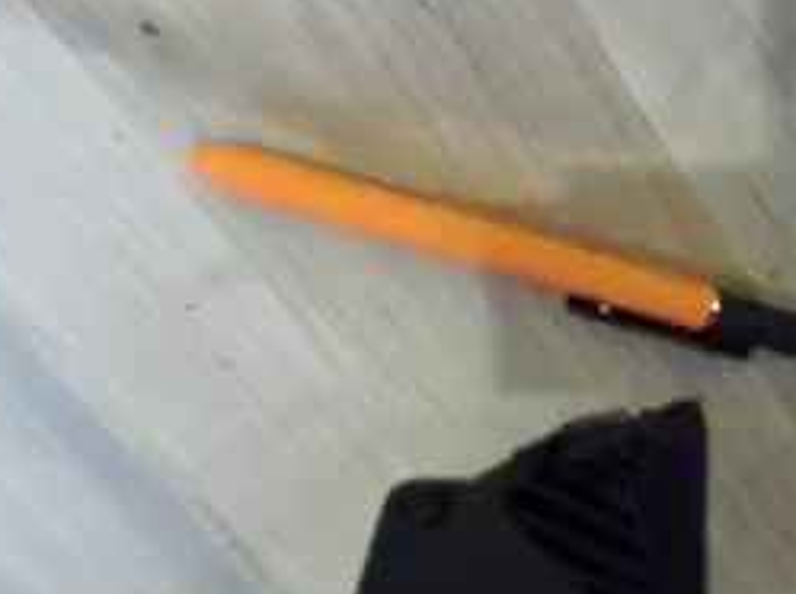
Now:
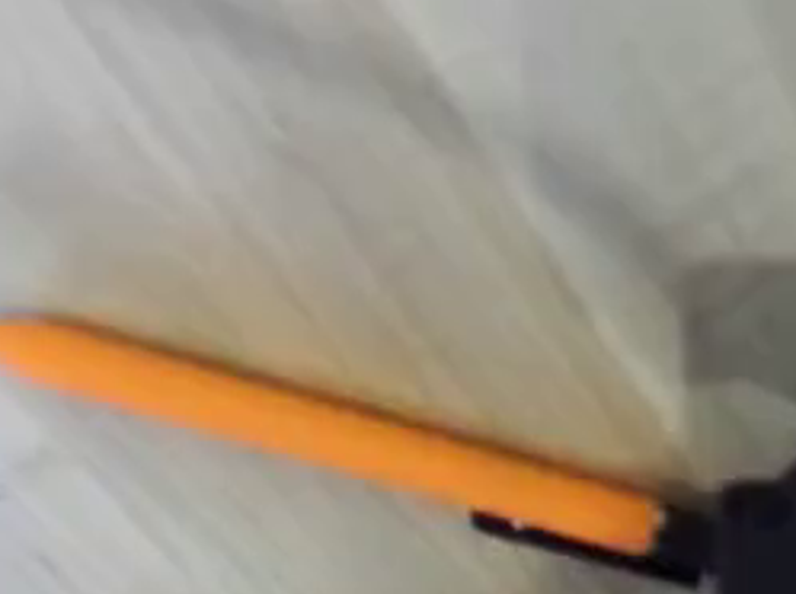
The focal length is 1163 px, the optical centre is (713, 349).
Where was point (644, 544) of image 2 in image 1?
[704, 322]
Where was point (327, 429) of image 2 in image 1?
[454, 225]
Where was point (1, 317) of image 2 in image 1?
[204, 144]
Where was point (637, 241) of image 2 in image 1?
[687, 62]
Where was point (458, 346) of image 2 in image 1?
[552, 158]
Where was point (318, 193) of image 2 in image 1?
[446, 33]
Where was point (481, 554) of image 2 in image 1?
[570, 343]
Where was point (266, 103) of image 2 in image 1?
out of view
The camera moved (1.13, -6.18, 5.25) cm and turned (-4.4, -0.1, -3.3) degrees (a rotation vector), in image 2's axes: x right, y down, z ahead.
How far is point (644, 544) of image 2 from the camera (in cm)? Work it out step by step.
Same point in image 1: (704, 322)
Lens distortion: small
With the camera's turn undone = (704, 322) rotated by (4.4, 0.1, 3.3) degrees = (710, 232)
Parallax in y = 232 - 544 = -312 px
Pixels from centre = 232 - 349 = -117 px
Depth = (focal length * move down - pixels from centre * move ahead) / parallax = (1163 * (-6.18) - (-117) * 5.25) / (-312) = (-7187.34 - (-614.25)) / (-312) = -6573.09 / (-312) = 21.1 cm
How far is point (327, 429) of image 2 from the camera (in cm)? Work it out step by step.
Same point in image 1: (454, 225)
Lens distortion: small
With the camera's turn undone = (454, 225) rotated by (4.4, 0.1, 3.3) degrees = (463, 119)
Parallax in y = 119 - 429 = -310 px
Pixels from centre = 119 - 349 = -230 px
Depth = (focal length * move down - pixels from centre * move ahead) / parallax = (1163 * (-6.18) - (-230) * 5.25) / (-310) = (-7187.34 - (-1207.5)) / (-310) = -5979.84 / (-310) = 19.3 cm
